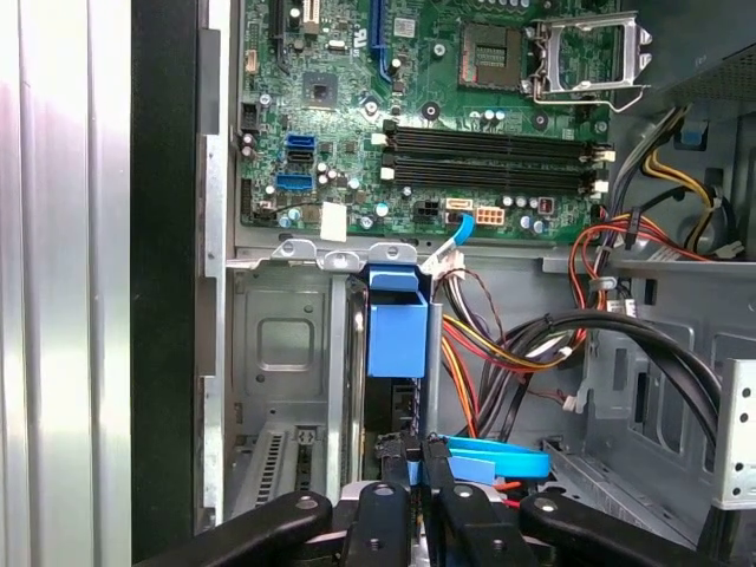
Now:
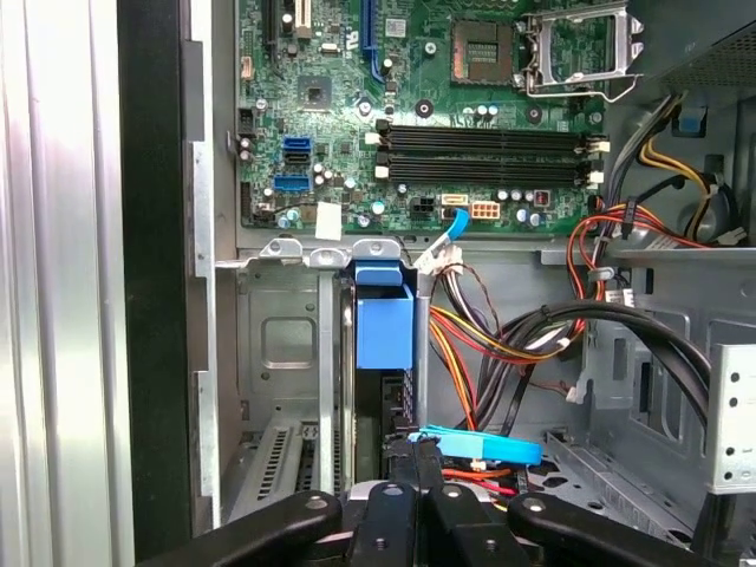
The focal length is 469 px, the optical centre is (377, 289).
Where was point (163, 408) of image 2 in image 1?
[167, 414]
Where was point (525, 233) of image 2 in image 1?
[527, 240]
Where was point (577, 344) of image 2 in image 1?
[578, 353]
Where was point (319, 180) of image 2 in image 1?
[322, 179]
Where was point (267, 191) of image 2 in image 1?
[269, 189]
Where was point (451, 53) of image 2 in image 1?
[460, 56]
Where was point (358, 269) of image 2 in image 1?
[373, 274]
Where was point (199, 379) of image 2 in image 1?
[205, 385]
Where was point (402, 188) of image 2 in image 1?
[406, 191]
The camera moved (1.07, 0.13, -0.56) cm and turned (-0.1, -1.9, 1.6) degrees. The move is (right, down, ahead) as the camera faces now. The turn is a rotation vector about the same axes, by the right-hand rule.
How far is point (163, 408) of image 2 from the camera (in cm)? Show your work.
Same point in image 1: (167, 414)
Lens distortion: small
Corrected for the turn = (167, 414) rotated by (0.1, 1.9, -1.6) degrees = (189, 417)
Shift in x = 189 - 163 = 26 px
Pixels from centre = 189 - 377 = -188 px
Depth = (focal length * move right - pixels from centre * move ahead) / shift = (469 * 1.07 - (-188) * (-0.56)) / 26 = (501.83 - 105.28) / 26 = 396.55 / 26 = 15.3 cm
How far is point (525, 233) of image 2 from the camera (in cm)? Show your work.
Same point in image 1: (527, 240)
Lens distortion: small
Corrected for the turn = (527, 240) rotated by (0.1, 1.9, -1.6) degrees = (543, 234)
Shift in x = 543 - 525 = 18 px
Pixels from centre = 543 - 377 = 166 px
Depth = (focal length * move right - pixels from centre * move ahead) / shift = (469 * 1.07 - 166 * (-0.56)) / 18 = (501.83 - (-92.96)) / 18 = 594.79 / 18 = 33.0 cm
